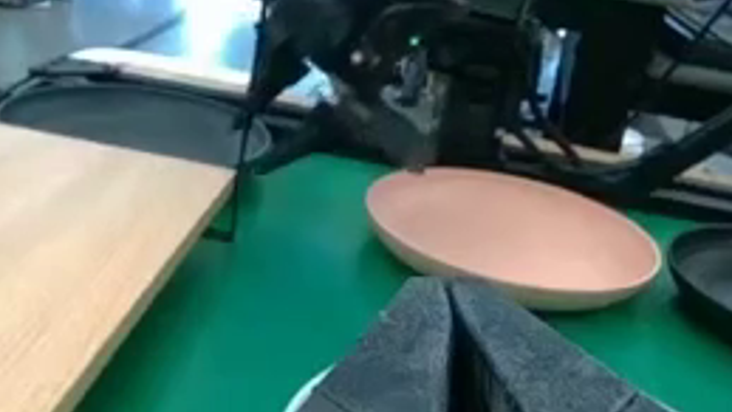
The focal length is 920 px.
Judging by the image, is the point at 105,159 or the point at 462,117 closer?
the point at 105,159

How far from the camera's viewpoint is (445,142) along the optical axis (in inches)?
30.26

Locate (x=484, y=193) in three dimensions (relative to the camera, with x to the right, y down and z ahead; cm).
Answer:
(8.7, -1.0, 67.0)

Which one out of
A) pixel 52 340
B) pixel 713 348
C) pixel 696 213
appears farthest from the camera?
pixel 696 213

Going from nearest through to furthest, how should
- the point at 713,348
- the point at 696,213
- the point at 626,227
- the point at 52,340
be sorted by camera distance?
the point at 52,340
the point at 713,348
the point at 626,227
the point at 696,213

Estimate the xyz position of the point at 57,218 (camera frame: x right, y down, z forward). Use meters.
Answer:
(-0.155, 0.006, 0.459)

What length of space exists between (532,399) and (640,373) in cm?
44.2

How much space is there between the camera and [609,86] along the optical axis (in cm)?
108.0

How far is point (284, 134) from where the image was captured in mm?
750

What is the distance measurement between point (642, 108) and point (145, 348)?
798 mm

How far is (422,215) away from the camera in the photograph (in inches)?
24.56

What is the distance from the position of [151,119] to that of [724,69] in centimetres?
68.4

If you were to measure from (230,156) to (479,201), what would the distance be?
0.181 meters

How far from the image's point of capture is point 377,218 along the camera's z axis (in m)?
0.584

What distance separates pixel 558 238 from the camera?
62.5cm

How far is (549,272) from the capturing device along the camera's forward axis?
0.574m

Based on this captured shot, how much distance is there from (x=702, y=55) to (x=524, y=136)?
0.392m

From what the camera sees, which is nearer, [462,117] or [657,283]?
[657,283]

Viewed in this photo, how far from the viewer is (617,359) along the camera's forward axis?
1.632 ft

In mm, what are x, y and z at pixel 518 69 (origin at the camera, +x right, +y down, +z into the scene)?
(123, -111, 733)

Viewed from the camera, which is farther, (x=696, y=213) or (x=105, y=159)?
(x=696, y=213)

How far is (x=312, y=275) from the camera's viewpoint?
536 millimetres

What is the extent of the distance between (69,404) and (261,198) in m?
0.319
